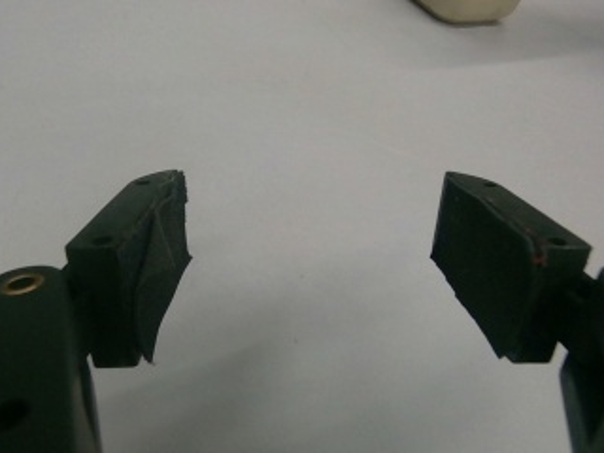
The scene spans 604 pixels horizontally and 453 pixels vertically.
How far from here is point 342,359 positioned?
5.22 inches

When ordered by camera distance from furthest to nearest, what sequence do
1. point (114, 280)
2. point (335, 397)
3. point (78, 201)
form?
point (78, 201) → point (335, 397) → point (114, 280)

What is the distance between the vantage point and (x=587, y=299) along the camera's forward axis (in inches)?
2.93

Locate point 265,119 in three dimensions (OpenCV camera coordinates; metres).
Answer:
(-0.018, -0.053, 0.202)

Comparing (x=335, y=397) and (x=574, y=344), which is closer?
(x=574, y=344)

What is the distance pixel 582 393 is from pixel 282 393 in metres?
0.078

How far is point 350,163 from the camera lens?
194 mm

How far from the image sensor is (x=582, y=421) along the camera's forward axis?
0.068 meters

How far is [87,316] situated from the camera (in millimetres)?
74

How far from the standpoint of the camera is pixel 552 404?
138mm

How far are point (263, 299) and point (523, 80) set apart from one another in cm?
25.7

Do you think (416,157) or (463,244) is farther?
(416,157)

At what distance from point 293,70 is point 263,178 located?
9.1cm

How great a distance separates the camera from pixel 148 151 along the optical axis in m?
0.172

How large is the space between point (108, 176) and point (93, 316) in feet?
0.328

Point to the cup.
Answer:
[465, 10]

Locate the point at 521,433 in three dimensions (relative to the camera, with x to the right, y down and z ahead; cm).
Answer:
(6.9, 6.5, 13.0)

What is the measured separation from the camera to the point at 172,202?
9.9cm
